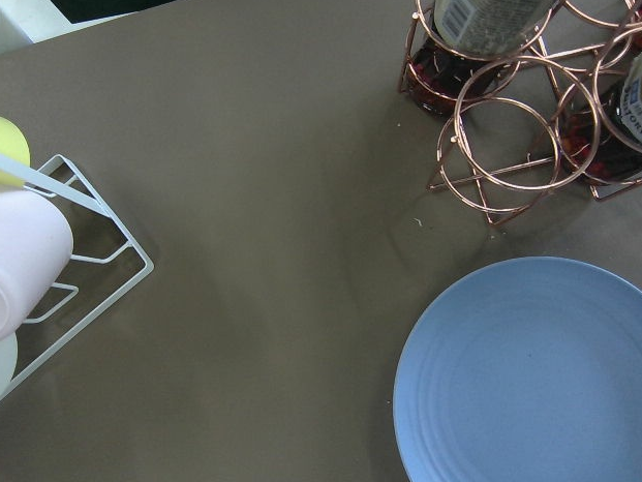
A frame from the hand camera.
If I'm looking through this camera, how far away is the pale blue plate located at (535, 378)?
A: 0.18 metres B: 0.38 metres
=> B
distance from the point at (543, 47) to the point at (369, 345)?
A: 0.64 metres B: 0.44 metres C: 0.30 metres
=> C
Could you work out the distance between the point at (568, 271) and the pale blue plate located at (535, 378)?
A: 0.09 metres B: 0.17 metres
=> A
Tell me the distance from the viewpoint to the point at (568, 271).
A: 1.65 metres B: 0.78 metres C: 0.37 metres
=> C
